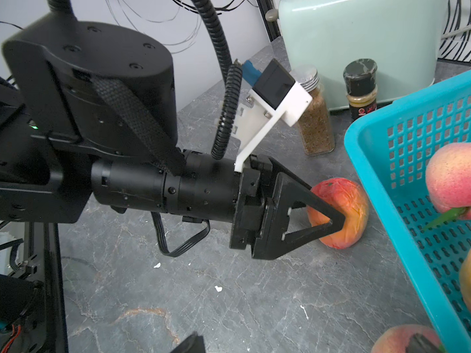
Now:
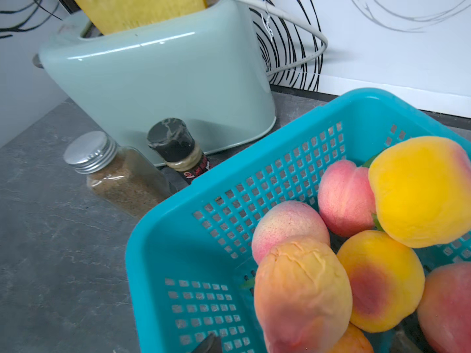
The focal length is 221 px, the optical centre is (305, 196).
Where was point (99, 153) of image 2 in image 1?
[312, 78]
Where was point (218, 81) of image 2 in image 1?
[406, 30]
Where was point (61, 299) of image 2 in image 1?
hidden
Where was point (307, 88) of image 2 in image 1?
[463, 58]
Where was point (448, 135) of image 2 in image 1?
out of view
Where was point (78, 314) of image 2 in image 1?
hidden
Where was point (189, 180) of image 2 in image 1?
[358, 118]
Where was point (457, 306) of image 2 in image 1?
out of view
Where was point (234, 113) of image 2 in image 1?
[404, 66]
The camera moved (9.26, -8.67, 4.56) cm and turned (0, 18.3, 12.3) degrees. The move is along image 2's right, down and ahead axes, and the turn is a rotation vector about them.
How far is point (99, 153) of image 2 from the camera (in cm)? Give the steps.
Match in image 1: (312, 78)
Lens distortion: small, but non-square pixels can throw off triangulation
Depth by eye ≈ 21.3 cm
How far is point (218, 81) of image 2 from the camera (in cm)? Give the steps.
Match in image 1: (406, 30)
Lens distortion: small, but non-square pixels can throw off triangulation
Depth by eye ≈ 26.0 cm
